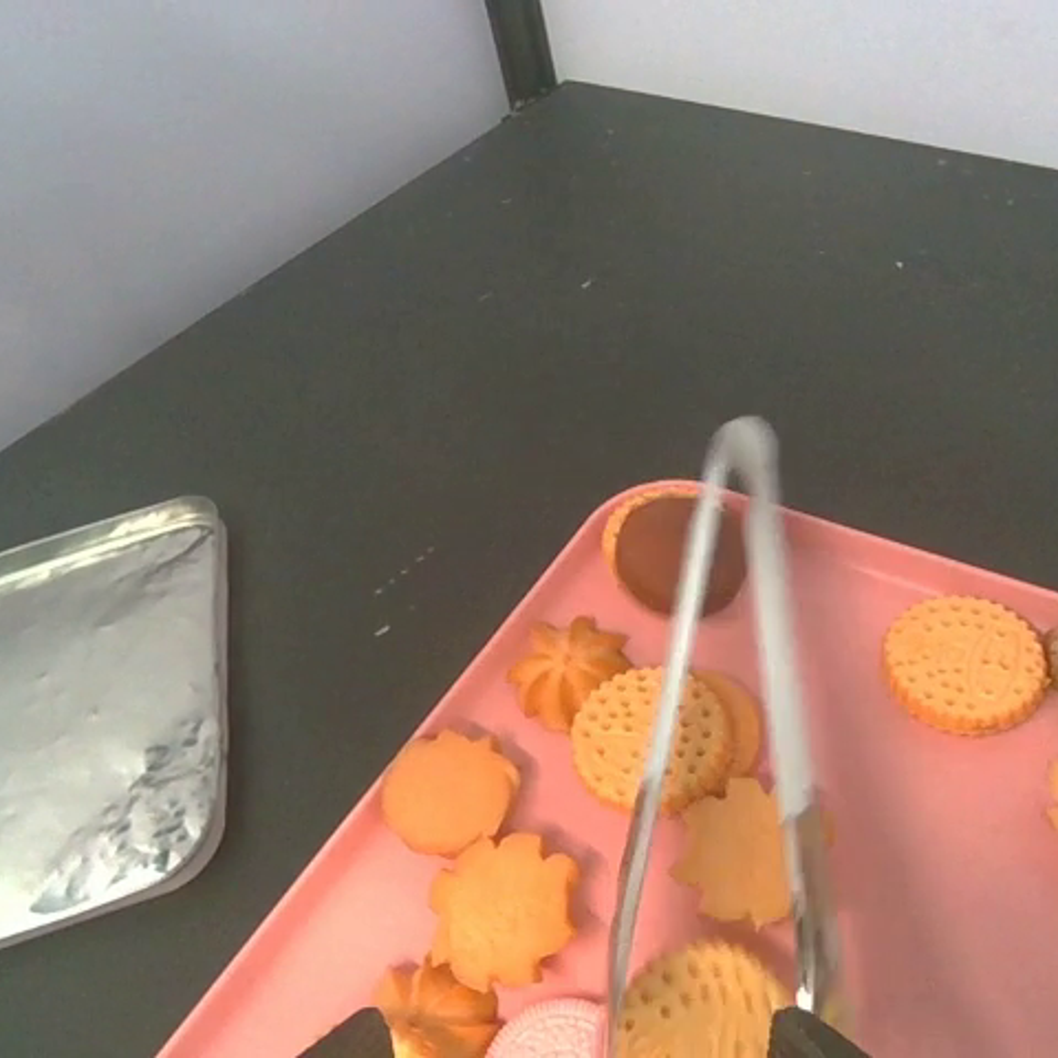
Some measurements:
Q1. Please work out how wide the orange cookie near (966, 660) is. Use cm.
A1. 4.6 cm

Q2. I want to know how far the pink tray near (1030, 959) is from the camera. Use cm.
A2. 23.8 cm

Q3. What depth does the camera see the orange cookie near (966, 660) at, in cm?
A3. 28.7 cm

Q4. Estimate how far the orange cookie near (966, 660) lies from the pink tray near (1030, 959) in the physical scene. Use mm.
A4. 85 mm

